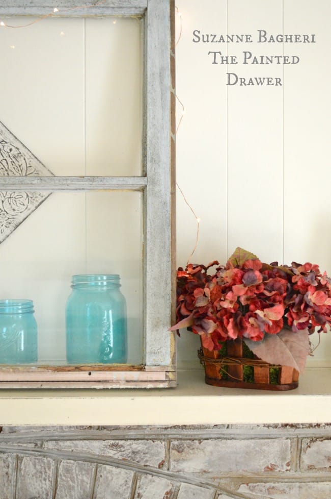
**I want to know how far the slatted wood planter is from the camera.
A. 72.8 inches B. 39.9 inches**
B

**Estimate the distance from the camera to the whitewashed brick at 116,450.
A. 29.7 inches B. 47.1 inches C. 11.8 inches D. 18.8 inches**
B

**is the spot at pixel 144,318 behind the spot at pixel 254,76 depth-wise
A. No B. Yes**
A

